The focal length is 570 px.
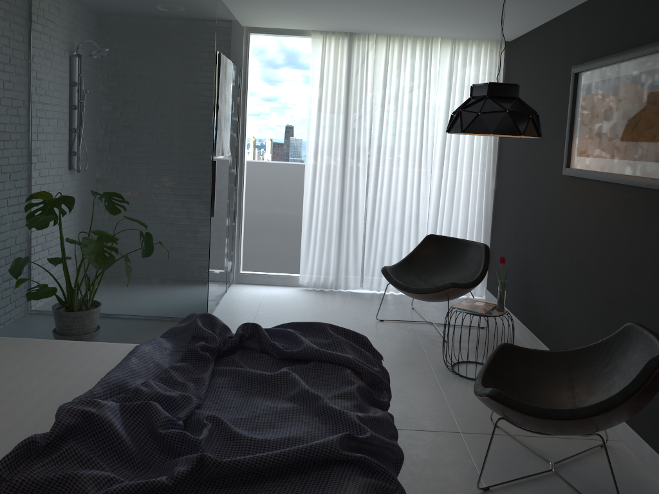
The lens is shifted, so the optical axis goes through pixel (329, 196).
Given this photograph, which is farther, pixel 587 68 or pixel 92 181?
pixel 92 181

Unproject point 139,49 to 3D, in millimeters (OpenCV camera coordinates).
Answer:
(-1427, -1099, 4264)

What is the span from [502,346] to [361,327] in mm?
1701

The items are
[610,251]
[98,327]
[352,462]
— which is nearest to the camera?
[352,462]

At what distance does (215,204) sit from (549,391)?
2.74m

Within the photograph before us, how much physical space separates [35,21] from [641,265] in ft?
14.3

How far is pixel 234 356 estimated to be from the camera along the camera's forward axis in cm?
242

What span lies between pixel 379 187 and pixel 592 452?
313 cm

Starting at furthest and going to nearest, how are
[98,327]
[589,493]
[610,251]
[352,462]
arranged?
[98,327] > [610,251] > [589,493] > [352,462]

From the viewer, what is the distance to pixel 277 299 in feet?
17.1

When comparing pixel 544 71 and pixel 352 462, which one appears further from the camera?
pixel 544 71

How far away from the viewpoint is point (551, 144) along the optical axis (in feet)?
13.7

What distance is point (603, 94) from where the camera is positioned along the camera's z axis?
3389 mm

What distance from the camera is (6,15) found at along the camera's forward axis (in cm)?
395

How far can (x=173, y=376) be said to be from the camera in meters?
2.20

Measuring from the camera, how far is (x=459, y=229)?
558cm

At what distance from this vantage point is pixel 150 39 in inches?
168

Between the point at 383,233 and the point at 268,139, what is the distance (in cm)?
145

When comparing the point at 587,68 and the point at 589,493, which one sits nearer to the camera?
the point at 589,493

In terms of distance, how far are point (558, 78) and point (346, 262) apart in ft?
8.40

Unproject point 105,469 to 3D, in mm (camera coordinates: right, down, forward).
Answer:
(-623, 761, 1584)

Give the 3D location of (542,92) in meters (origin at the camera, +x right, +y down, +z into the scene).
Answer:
(1.65, -0.80, 4.40)

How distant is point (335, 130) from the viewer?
5471 millimetres
